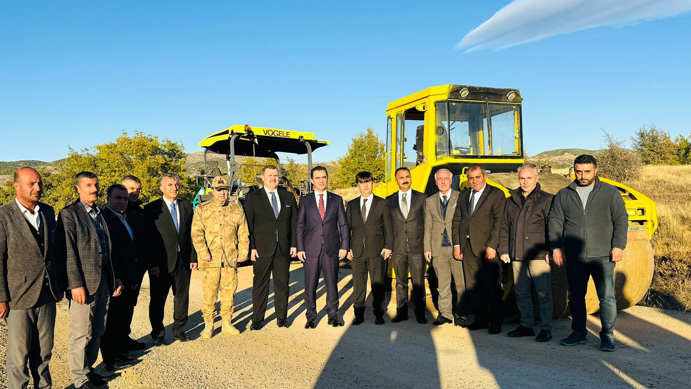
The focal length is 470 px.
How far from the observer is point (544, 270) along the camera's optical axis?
5.57m

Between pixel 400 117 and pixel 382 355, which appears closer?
pixel 382 355

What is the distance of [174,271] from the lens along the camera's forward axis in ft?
19.0

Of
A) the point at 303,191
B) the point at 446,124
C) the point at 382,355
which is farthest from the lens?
the point at 303,191

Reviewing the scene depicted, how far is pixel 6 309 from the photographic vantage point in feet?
11.5

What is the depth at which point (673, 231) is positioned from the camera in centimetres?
1151

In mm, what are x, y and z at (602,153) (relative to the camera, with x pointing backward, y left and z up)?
(-22886, -12178, 1941)

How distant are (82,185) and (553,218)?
4931 millimetres

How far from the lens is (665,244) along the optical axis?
10749 millimetres

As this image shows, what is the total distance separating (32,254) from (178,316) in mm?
2414

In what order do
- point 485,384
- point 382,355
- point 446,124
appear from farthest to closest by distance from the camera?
point 446,124
point 382,355
point 485,384

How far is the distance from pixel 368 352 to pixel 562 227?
8.51ft

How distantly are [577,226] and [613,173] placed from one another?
18557mm

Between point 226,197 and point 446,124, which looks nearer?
point 226,197

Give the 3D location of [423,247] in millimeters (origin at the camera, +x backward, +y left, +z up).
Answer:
(-6497, -1066, -730)

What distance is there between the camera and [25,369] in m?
3.66

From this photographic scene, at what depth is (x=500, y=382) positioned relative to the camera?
4.20 meters

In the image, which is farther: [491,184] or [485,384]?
[491,184]

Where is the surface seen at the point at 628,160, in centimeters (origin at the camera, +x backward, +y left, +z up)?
(-2155, -1259, 152)

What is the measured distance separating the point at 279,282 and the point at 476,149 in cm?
386

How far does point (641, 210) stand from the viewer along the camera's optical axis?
6.20 m

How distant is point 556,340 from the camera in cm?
549

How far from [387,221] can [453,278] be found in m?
1.19
